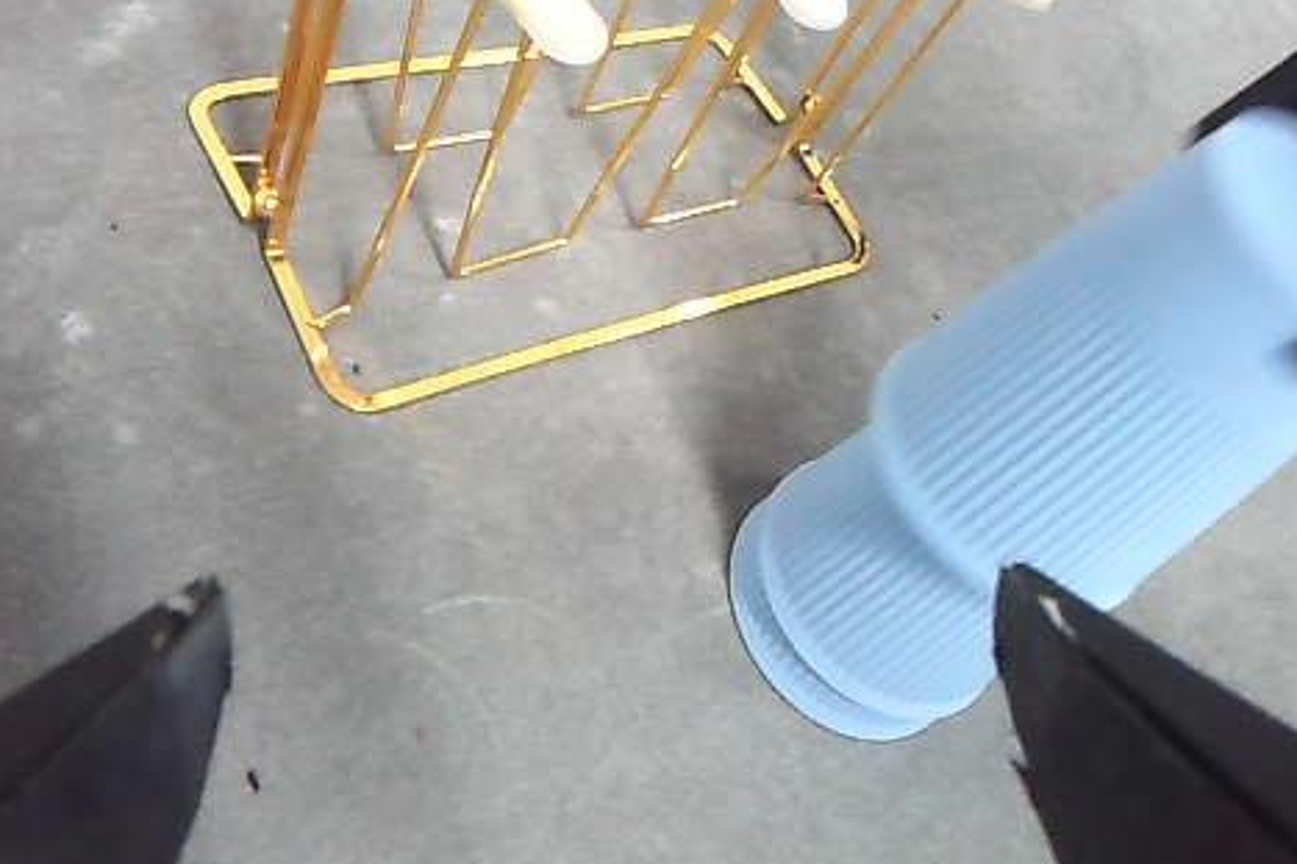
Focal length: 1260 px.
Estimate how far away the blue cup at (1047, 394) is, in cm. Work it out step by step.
Physical size: about 7.1 cm
Edge pixels: (978, 298), (1166, 560)
Size in the image = sqrt((1166 - 978)^2 + (560 - 298)^2) = 322 px
Depth = focal length * physical size / size in the image = 1260 * 7.1 / 322 = 27.8 cm
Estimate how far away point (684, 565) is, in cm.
39.3
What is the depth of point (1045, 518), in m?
0.279
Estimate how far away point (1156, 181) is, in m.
0.264
